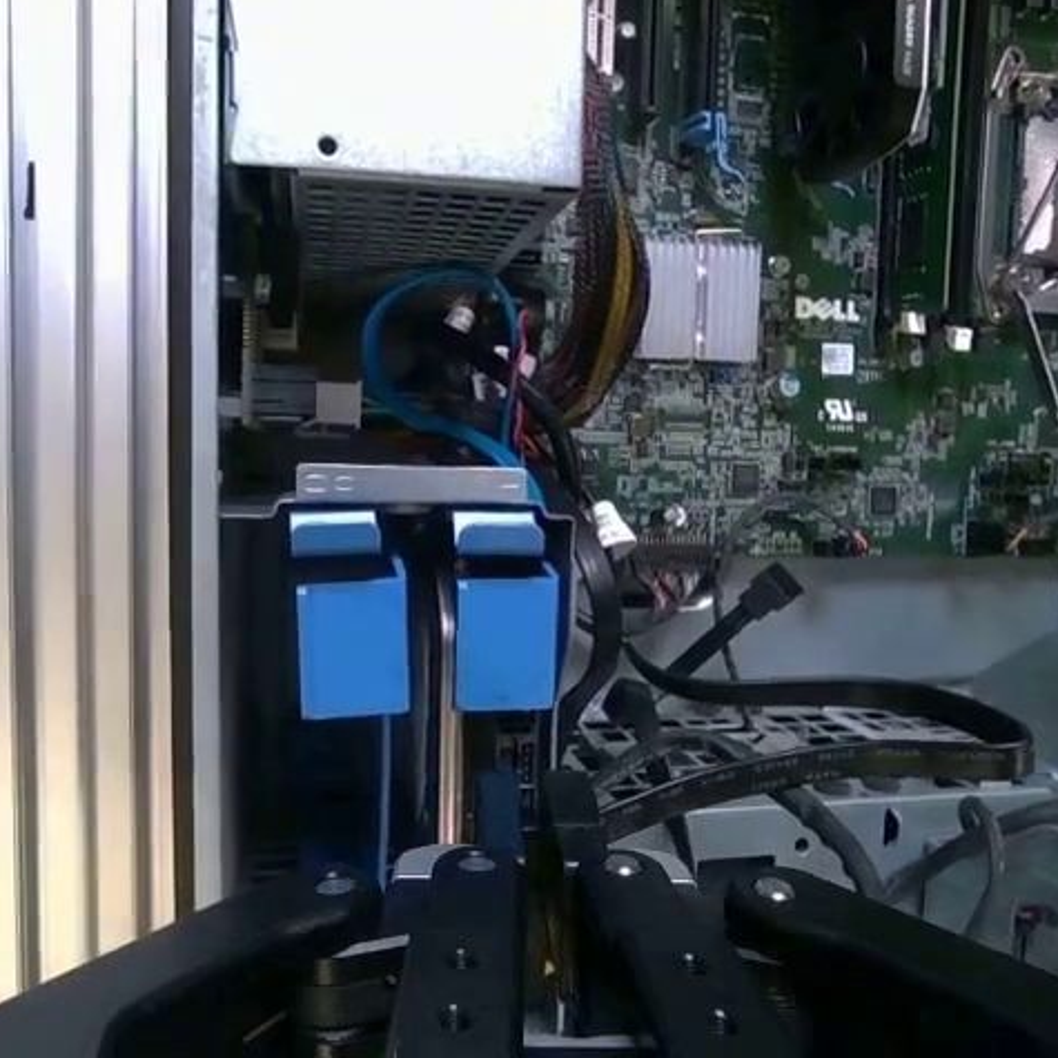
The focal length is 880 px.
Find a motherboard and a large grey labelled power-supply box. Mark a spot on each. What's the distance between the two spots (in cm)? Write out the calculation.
Motherboard: at (943, 406), depth ≈ 33.5 cm
Large grey labelled power-supply box: at (415, 112), depth ≈ 15.1 cm
Difference across the image ≈ 19.5 cm
Depth difference = 33.5 - 15.1 = 18.4 cm
Total distance = sqrt(difference across the image^2 + depth difference^2) = sqrt(19.5^2 + 18.4^2) = 26.8 cm
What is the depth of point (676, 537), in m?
0.32
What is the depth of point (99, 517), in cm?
30.6
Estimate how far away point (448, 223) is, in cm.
18.1
